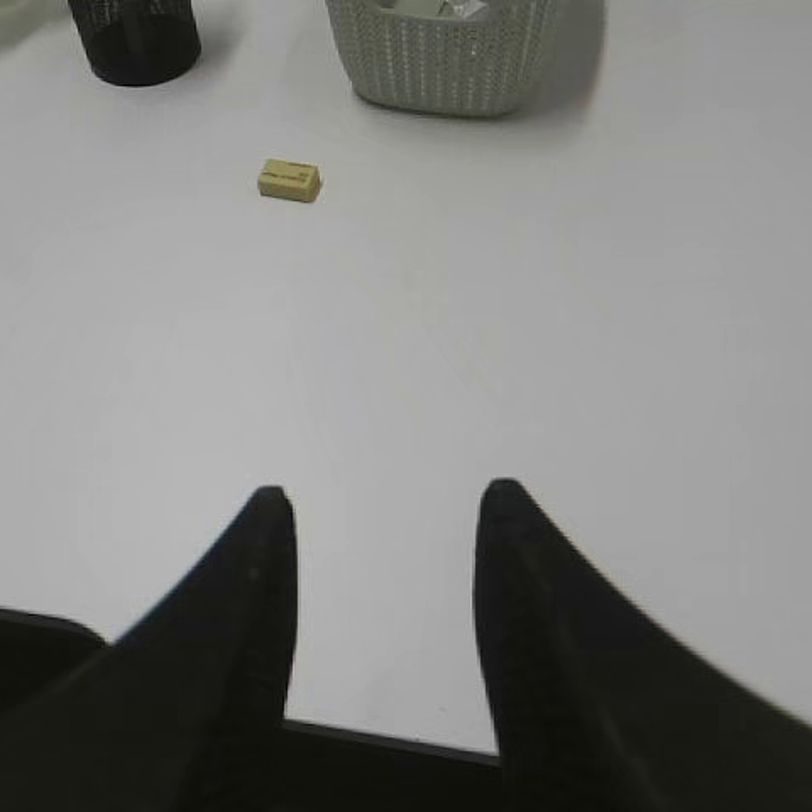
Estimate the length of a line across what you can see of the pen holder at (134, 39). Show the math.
Actual size ≈ 7.5 cm
Opposite edges: (83, 43), (200, 43)
Size in the image = 200 - 83 = 117 px
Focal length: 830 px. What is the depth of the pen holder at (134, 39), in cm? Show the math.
Distance = focal length · actual size / size in the image = 830 · 7.5 / 117 = 53.2 cm
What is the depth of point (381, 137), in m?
0.523
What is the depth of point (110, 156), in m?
0.519
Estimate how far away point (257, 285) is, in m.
0.450
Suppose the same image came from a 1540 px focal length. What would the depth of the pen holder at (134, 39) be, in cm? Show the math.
Distance = focal length · actual size / size in the image = 1540 · 7.5 / 117 = 98.7 cm
